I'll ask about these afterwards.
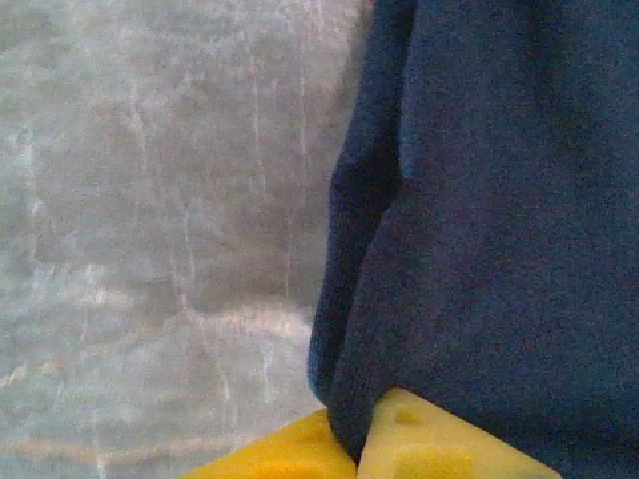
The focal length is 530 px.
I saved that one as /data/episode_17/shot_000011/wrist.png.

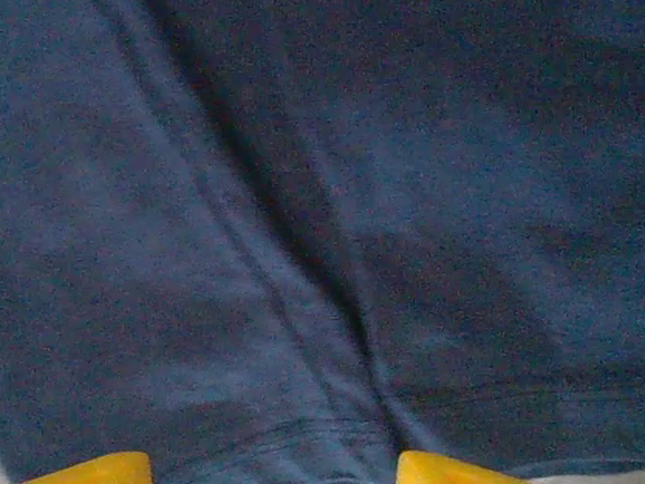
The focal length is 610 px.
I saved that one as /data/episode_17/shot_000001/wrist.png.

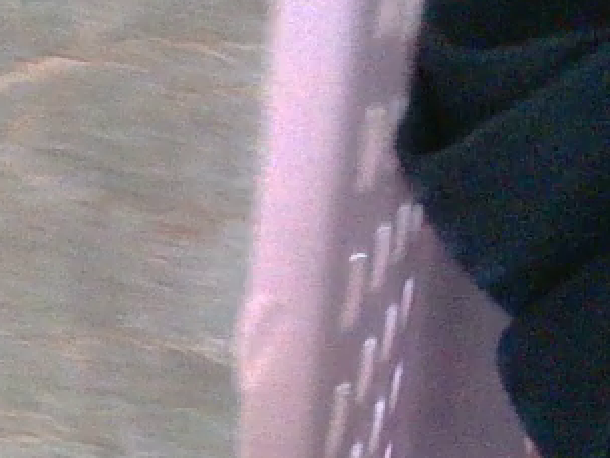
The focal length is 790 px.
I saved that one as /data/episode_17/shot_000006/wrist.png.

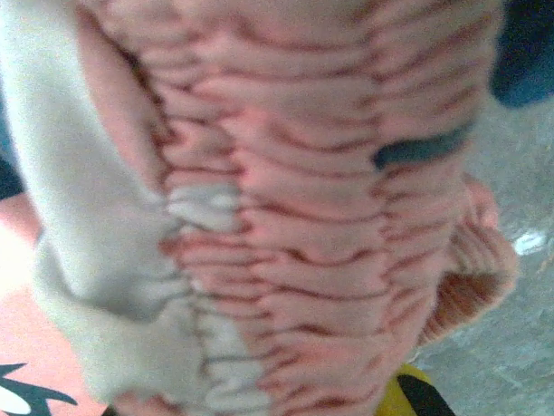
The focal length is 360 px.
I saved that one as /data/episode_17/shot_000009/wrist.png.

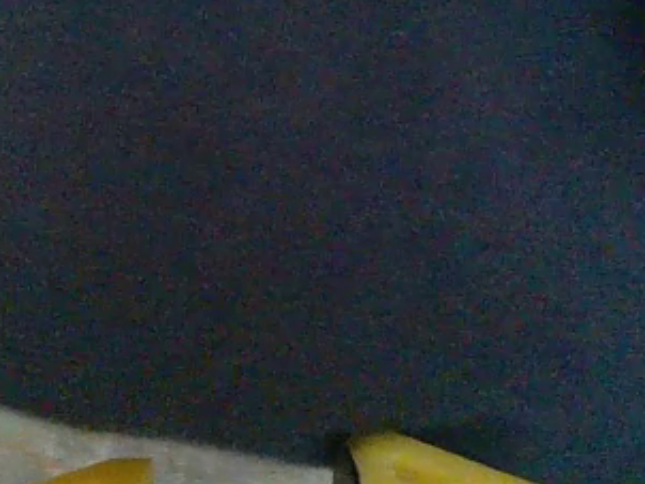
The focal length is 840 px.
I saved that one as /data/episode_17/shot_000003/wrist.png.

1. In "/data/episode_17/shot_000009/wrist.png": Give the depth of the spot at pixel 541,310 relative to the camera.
Approximately 84mm
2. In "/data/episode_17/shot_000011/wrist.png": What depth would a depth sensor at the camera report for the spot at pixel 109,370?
Approximately 124mm
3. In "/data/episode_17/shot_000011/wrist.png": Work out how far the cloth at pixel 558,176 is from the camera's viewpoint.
Approximately 121mm
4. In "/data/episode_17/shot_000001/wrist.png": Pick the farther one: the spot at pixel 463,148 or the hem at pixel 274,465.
The hem at pixel 274,465
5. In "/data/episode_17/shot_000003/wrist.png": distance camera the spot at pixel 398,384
Approximately 106mm
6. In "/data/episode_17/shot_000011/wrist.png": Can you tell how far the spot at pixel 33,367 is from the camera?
Approximately 121mm
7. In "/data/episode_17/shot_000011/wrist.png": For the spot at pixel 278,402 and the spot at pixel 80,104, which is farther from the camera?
The spot at pixel 278,402
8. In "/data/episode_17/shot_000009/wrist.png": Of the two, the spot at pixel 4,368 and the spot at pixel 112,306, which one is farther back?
The spot at pixel 4,368
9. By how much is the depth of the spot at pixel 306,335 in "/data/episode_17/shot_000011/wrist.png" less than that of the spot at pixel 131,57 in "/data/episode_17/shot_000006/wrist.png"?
22mm
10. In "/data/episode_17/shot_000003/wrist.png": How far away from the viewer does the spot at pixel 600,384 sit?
Approximately 110mm
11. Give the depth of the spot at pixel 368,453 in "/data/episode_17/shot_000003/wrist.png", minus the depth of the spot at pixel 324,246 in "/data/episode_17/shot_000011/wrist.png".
-34mm
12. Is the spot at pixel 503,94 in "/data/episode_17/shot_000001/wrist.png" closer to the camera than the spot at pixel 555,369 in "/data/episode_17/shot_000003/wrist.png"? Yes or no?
No
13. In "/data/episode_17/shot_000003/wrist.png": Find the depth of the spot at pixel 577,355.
Approximately 109mm
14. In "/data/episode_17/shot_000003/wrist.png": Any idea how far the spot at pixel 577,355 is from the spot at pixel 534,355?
Approximately 5mm
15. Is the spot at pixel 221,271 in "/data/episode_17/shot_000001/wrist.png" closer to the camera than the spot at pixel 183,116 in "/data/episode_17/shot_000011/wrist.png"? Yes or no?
No
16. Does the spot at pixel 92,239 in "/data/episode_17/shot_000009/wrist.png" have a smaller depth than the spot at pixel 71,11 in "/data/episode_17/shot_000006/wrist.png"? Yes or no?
Yes
